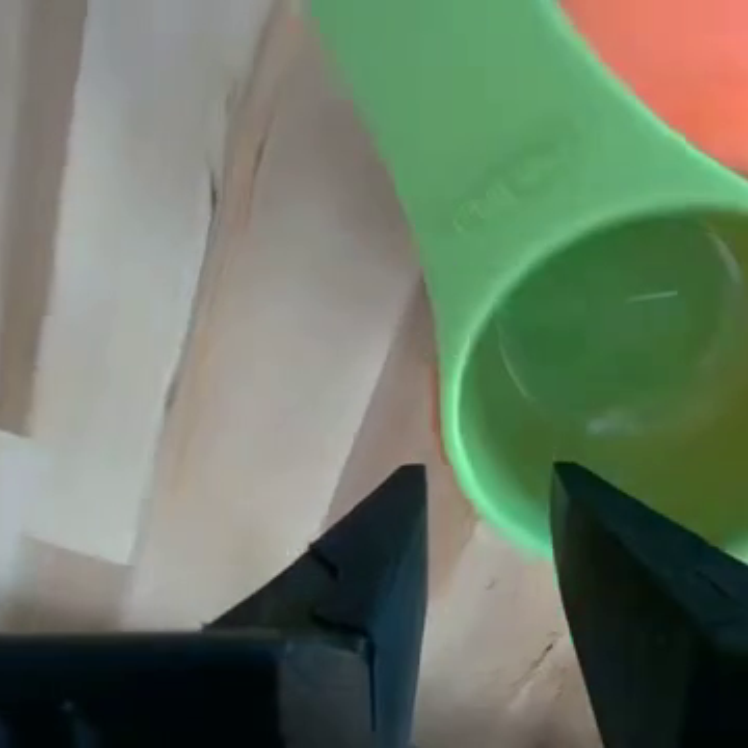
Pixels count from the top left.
Input: Along the approach direction, how far must the gripper still advance to reach the green cup located at (668, 356)?
Output: 4.9 centimetres.
Input: how do i move the hand so it points straight at the green cup located at (668, 356), left/right and up/down
Output: Right 4.3 centimetres / up 0.6 centimetres.
